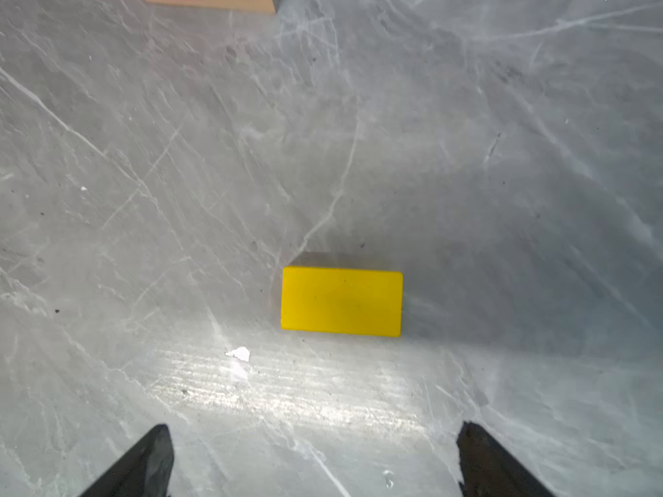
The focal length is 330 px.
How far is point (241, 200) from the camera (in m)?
0.183
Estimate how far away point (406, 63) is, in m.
0.173
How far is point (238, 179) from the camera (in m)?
0.183
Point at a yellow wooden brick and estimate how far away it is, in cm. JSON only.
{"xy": [341, 301], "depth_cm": 16.4}
